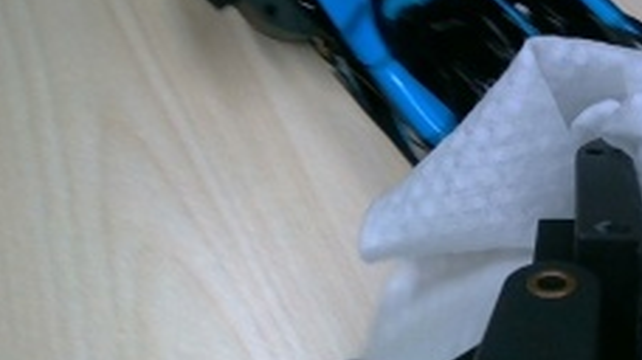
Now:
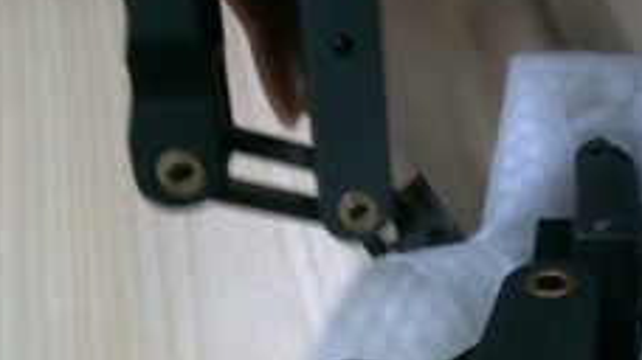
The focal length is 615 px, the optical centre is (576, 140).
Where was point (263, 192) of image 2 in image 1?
out of view
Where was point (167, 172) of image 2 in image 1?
moved
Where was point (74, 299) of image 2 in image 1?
out of view
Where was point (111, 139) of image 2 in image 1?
out of view
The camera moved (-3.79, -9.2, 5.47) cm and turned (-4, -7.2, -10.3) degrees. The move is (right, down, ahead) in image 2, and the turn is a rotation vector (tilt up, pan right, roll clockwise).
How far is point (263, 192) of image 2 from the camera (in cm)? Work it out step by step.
Same point in image 1: out of view, so can't triangulate
Estimated depth: about 8.7 cm
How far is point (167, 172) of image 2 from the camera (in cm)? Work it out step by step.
Same point in image 1: it moved, so can't triangulate
Estimated depth: about 7.7 cm
